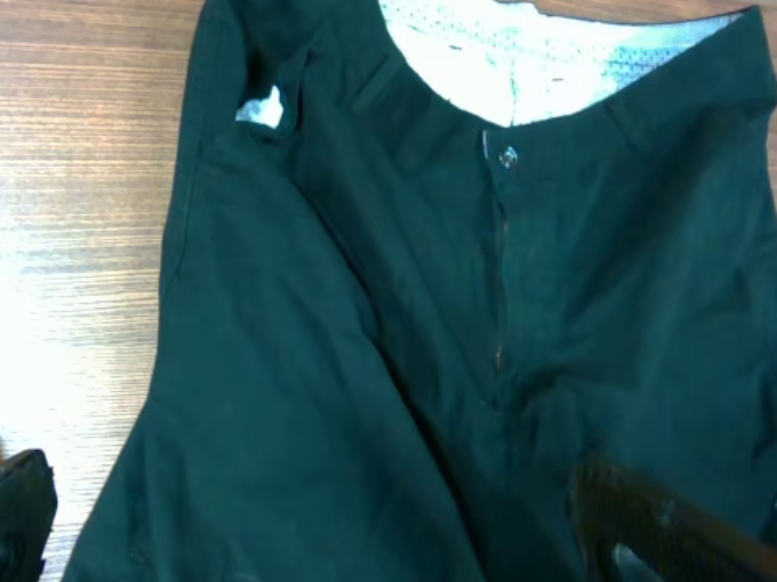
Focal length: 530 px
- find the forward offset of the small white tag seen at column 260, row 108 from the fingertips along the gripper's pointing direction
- 26.3 centimetres
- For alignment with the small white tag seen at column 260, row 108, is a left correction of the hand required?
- yep
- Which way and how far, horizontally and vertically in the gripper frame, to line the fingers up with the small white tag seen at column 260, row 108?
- left by 3.2 centimetres, then up by 2.9 centimetres
